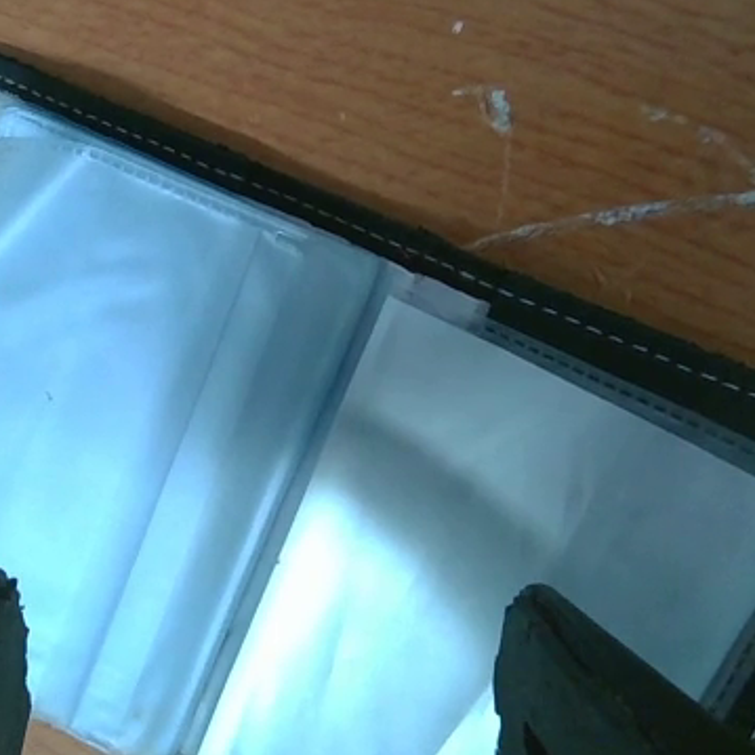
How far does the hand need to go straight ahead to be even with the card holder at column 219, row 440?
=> Roughly 3.4 cm
